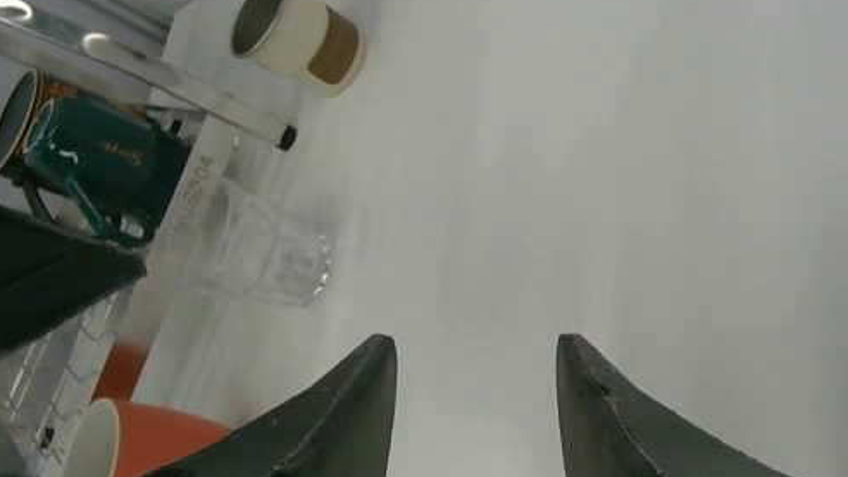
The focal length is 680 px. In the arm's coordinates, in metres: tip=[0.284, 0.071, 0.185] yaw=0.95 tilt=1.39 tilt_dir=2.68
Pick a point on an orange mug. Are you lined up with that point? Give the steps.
Orange mug: at (124, 439)
Going straight down, the gripper lands at: (751, 453)
Gap right in the image ≈ -0.343 m
Gap up in the image ≈ 0.030 m
Image right, in the arm's axes = (cos(yaw), sin(yaw)) = (cos(0.95), sin(0.95)) = (0.582, 0.813)
Image up, in the arm's axes = (-sin(yaw), cos(yaw)) = (-0.813, 0.582)
Move = gap right · image right + gap up · image up = -0.343 · (0.582, 0.813) + 0.030 · (-0.813, 0.582) = (-0.224, -0.261) m
Target = tip + move = (0.284, 0.071) + (-0.224, -0.261) = (0.060, -0.190) m
Distance to move = √((-0.224)² + (-0.261)²) = 0.344 m
Lined up (within 0.02 m)? 0.344 ≥ 0.02, so no
